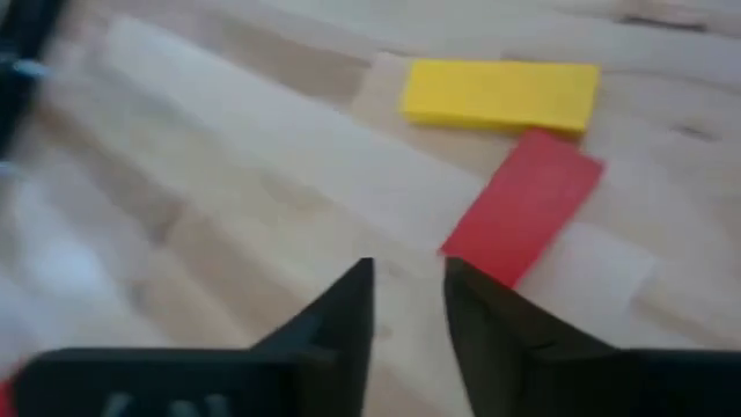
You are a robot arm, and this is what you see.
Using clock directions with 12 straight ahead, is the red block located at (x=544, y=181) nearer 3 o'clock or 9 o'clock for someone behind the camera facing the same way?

3 o'clock

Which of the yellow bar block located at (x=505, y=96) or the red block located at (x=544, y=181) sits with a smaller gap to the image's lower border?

the red block

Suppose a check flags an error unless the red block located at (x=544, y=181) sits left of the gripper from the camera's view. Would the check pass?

no

